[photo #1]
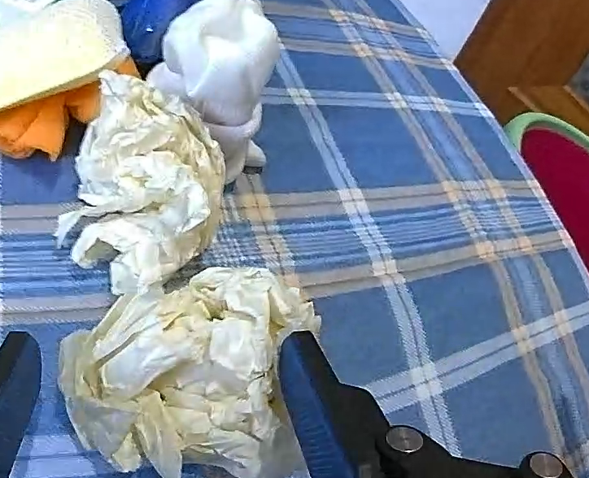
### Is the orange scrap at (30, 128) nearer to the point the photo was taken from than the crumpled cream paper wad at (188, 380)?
no

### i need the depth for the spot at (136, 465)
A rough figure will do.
12 cm

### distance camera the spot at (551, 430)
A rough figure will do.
20 cm

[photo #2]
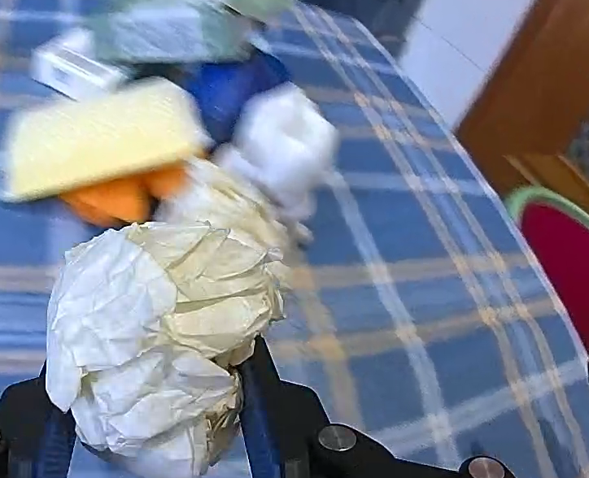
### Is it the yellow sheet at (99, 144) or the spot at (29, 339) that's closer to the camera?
the spot at (29, 339)

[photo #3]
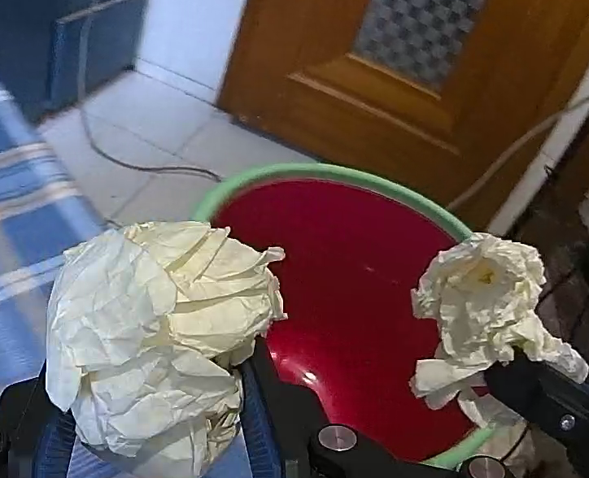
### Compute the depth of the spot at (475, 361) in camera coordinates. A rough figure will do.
15 cm

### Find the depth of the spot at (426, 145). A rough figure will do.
129 cm

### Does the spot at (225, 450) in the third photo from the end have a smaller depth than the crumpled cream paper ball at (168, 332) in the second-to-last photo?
no

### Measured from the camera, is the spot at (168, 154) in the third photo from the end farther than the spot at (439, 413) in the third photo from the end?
no

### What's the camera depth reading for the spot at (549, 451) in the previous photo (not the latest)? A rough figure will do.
23 cm

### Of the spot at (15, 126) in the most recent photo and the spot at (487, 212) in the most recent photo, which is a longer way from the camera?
the spot at (487, 212) in the most recent photo

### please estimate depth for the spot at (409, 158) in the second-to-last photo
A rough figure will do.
35 cm

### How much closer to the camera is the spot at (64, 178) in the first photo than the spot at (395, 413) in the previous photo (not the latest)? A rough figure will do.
3 cm

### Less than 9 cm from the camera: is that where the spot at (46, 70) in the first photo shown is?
no

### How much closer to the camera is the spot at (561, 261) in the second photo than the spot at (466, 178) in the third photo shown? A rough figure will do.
79 cm

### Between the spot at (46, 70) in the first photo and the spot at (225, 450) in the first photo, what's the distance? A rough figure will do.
14 cm

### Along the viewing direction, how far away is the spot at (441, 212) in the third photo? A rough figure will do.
40 cm

